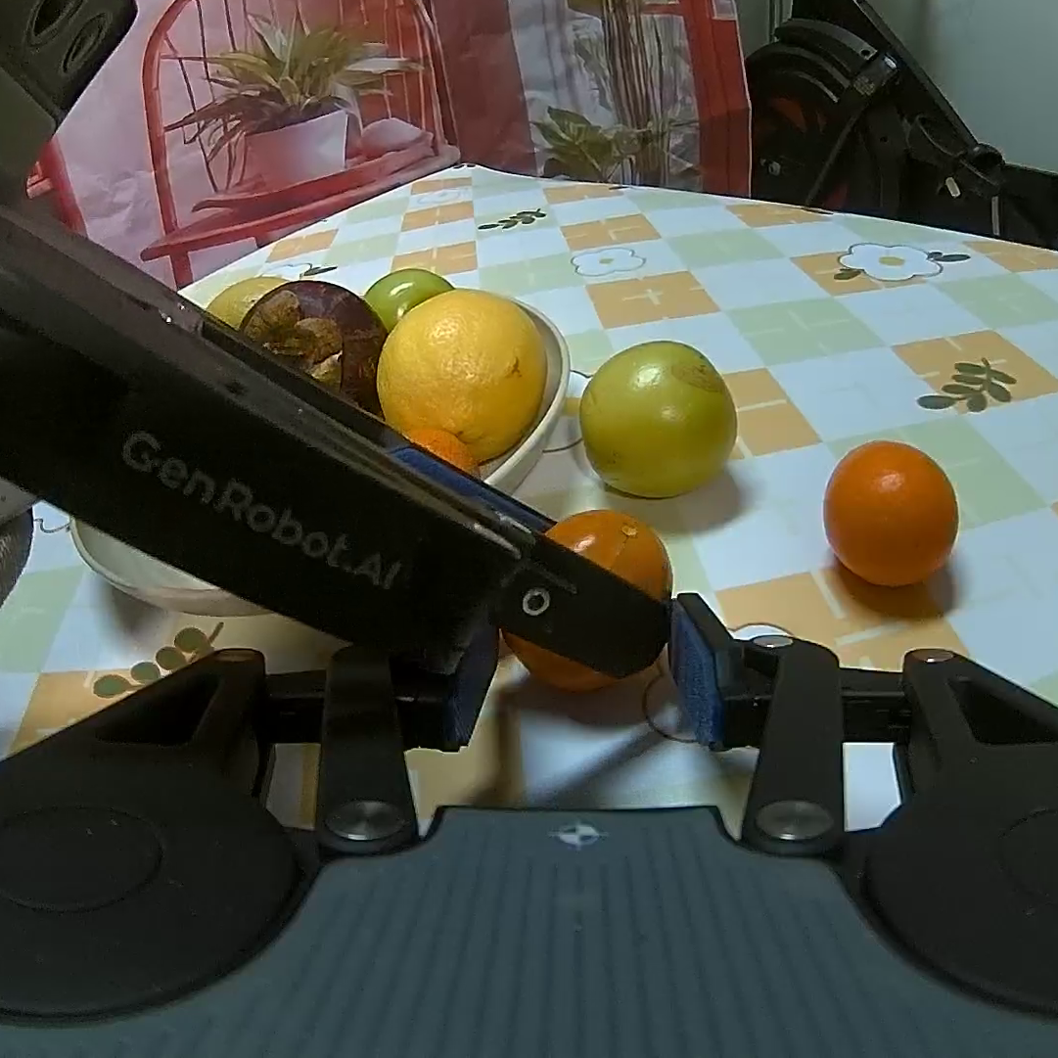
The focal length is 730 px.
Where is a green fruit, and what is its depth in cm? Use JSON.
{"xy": [657, 415], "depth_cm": 20.2}
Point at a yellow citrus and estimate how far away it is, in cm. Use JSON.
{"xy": [461, 366], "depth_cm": 21.8}
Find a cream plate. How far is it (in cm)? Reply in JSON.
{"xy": [172, 596], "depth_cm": 17.9}
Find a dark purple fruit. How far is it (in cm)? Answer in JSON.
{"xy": [319, 326], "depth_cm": 22.9}
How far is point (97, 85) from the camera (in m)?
0.71
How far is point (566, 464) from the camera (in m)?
0.24
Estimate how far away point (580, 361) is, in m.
0.30
